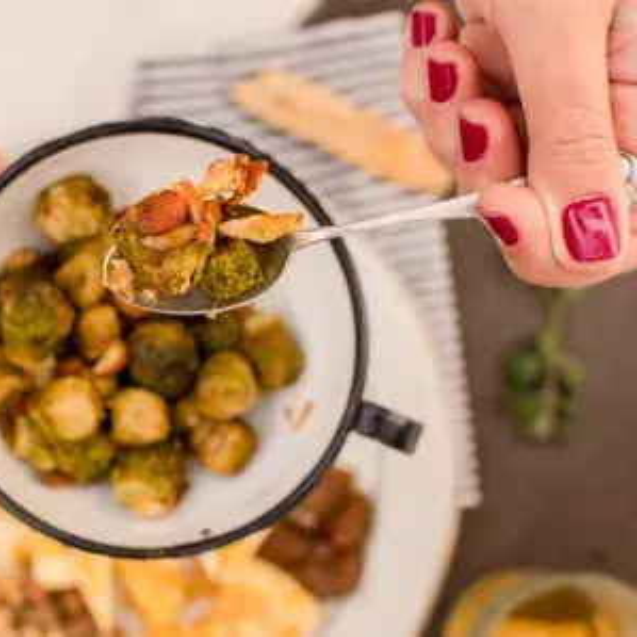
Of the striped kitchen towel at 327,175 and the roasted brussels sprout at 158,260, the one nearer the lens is the roasted brussels sprout.
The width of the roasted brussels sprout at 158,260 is 2 cm.
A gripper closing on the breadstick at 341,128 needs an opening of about 2 cm.
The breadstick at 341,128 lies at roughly 75 cm from the camera.
